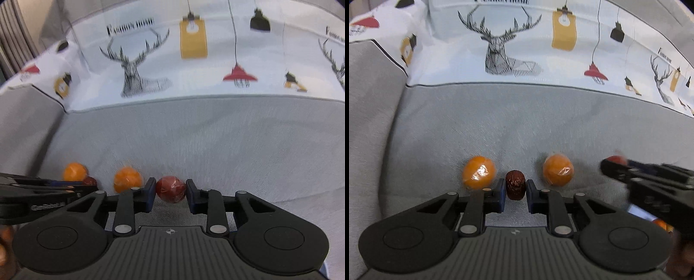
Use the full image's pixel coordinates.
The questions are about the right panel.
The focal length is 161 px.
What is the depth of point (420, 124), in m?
0.213
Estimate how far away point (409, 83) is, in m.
0.245
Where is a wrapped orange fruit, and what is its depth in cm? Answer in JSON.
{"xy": [479, 173], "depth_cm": 16.7}
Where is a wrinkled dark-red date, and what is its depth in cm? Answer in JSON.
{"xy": [515, 185], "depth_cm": 14.1}
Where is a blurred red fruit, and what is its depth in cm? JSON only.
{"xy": [617, 158], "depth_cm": 16.9}
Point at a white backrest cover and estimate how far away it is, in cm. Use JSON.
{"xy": [543, 53], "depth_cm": 32.8}
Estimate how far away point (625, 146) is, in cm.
25.2
